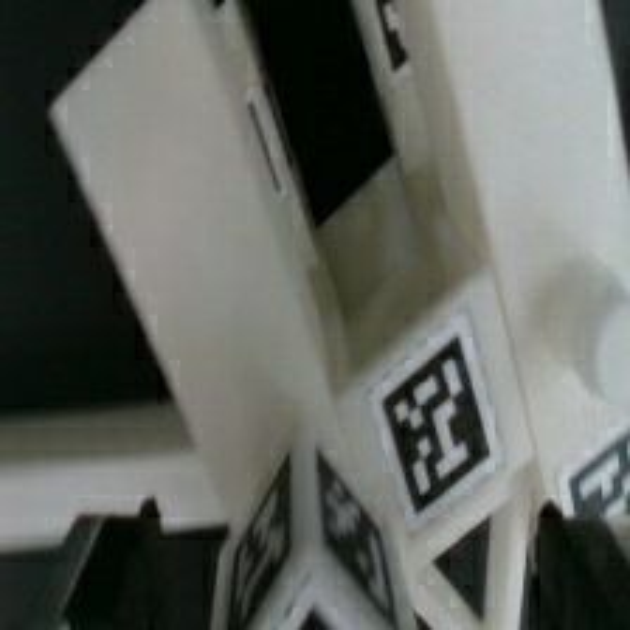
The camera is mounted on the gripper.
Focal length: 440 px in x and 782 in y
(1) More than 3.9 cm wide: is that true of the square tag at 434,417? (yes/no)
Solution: No.
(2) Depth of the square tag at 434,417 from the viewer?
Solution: 108 mm.
